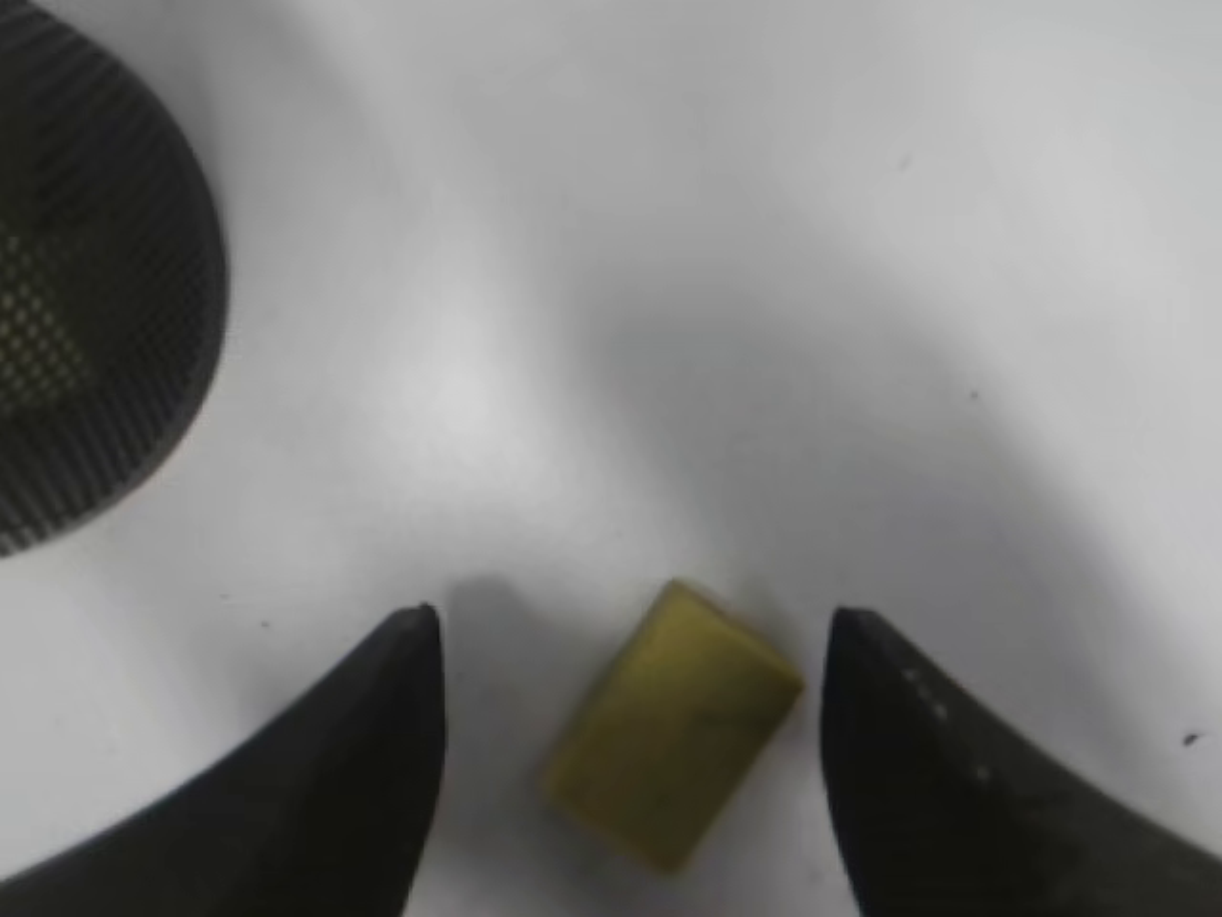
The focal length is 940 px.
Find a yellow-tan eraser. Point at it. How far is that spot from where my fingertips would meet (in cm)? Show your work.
Where the fingertips would meet: at (632, 698), depth ≈ 12.0 cm
Yellow-tan eraser: at (673, 726), depth ≈ 12.9 cm
Ahead = object depth − fingertip depth = 12.9 − 12.0 = 0.9 cm
Right of the fingertips ≈ 0.6 cm
Down from the fingertips ≈ 0.7 cm
Total distance = √(ahead² + right² + down²) = √(0.9² + 0.6² + 0.7²) = 1.3 cm
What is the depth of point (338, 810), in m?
0.082
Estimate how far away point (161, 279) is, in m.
0.119
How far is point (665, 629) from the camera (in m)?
0.130
